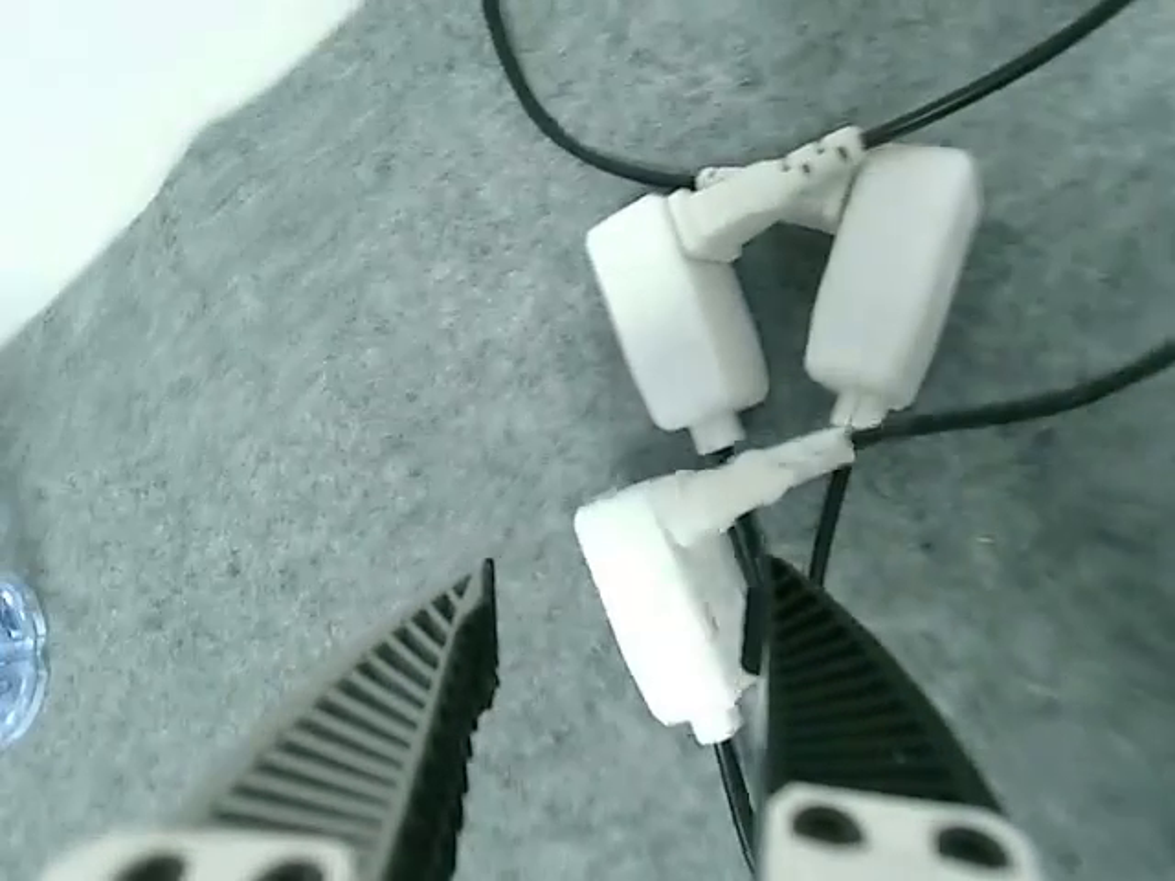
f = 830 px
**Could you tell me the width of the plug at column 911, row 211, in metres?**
0.026 m

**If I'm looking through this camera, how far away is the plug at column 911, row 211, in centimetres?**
16.6 cm

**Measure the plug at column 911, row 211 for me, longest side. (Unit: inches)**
2.3 in

